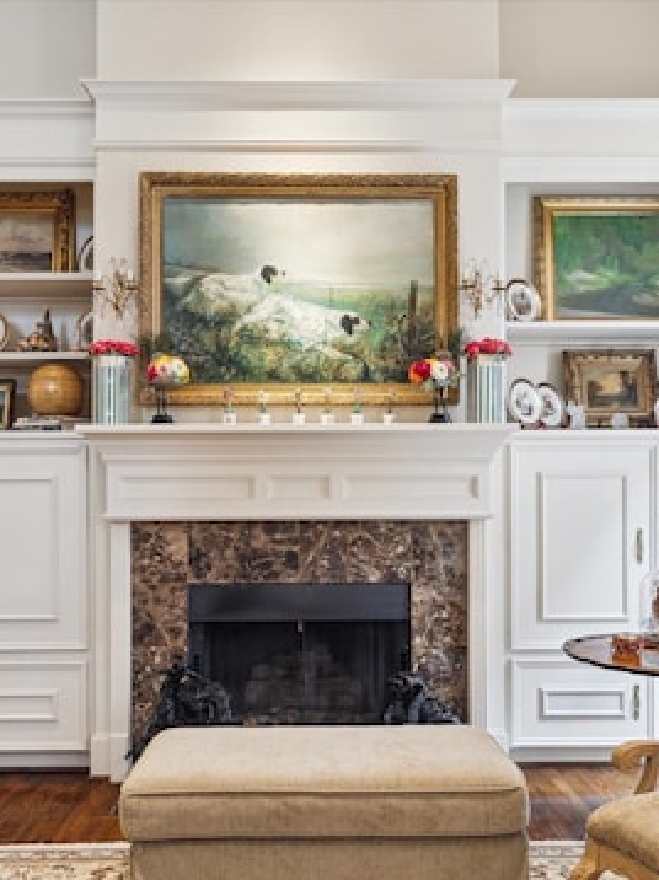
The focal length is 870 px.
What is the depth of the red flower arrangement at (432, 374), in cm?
382.5
